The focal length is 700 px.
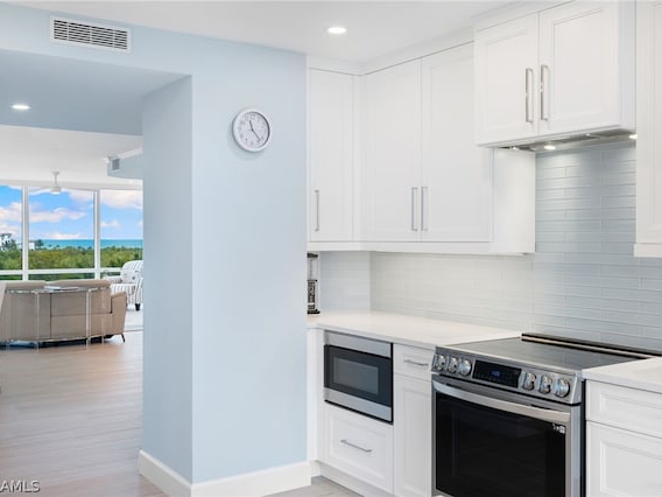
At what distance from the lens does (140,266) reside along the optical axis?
551 inches

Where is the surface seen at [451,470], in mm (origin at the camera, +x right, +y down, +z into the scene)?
(545, 1003, 3149)

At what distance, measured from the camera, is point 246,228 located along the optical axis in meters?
3.90

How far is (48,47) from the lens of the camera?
327 centimetres

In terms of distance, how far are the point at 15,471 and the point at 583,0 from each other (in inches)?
163

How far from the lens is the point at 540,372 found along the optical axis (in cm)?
274

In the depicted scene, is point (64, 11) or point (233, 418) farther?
point (233, 418)

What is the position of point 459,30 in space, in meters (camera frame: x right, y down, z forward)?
(0.67, -1.13, 3.63)

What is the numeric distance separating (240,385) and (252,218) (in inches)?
36.8

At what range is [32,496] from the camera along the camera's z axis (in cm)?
395

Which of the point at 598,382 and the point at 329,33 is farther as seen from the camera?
the point at 329,33

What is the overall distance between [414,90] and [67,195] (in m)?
11.3

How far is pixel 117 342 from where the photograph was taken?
1003 cm

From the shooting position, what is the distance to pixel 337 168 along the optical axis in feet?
14.0

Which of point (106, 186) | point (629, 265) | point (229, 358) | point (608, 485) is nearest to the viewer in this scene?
point (608, 485)

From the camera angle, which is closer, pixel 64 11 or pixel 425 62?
pixel 64 11

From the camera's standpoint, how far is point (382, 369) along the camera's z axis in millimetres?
3661

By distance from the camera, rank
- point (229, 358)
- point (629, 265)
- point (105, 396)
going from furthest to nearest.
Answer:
point (105, 396) → point (229, 358) → point (629, 265)

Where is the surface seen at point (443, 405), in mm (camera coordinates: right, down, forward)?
(514, 717, 3188)

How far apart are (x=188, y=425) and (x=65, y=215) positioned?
11.0 m

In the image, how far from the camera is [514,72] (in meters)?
3.20

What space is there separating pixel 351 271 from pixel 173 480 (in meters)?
1.78

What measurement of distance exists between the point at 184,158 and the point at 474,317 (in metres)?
1.87
